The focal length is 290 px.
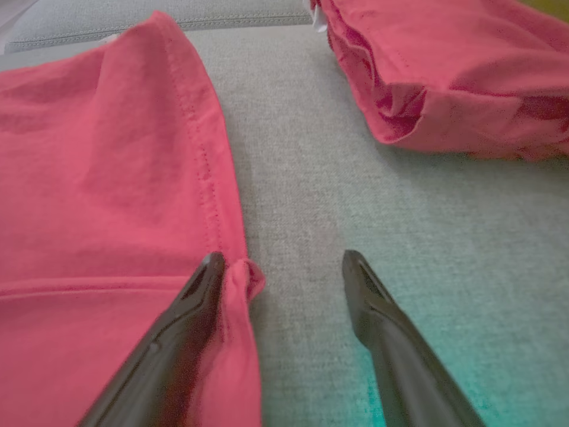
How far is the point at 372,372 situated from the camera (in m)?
0.081

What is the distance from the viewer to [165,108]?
142 millimetres

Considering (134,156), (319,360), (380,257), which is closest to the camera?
(319,360)

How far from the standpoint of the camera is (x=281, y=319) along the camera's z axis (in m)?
0.090

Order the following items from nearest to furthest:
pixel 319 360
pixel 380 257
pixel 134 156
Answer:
pixel 319 360, pixel 380 257, pixel 134 156

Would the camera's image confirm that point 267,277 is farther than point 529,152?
No

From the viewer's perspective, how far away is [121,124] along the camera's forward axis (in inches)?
5.28

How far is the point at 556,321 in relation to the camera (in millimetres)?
90

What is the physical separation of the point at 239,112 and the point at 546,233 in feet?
0.483

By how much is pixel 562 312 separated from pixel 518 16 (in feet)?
0.545

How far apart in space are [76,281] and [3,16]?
2480 mm

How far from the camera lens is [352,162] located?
135mm

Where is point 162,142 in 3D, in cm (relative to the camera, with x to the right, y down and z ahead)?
(-5.5, -3.2, 13.4)

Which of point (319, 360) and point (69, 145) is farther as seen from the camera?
point (69, 145)

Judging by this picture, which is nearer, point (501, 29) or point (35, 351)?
point (35, 351)

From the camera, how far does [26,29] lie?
0.407 m

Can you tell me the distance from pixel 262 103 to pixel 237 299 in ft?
0.383

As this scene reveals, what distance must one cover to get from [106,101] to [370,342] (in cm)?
15.1

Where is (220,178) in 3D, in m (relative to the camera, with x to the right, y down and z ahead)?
(-0.026, -0.014, 0.122)

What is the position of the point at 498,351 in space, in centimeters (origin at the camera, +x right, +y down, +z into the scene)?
(6.5, 4.2, 8.5)

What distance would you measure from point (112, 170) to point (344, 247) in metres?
0.102

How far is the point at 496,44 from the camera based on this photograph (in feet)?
0.458

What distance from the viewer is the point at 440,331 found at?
88mm
